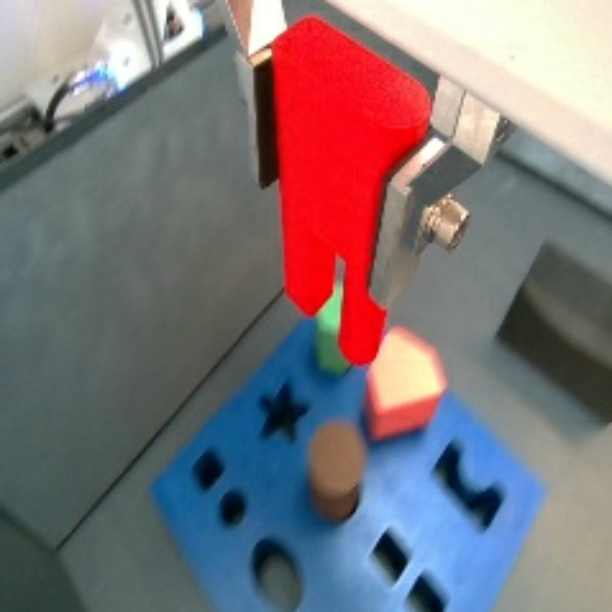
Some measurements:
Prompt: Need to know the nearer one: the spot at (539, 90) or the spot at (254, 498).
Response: the spot at (539, 90)

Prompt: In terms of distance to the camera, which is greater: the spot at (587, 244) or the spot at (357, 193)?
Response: the spot at (587, 244)

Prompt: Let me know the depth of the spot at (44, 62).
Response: approximately 75cm

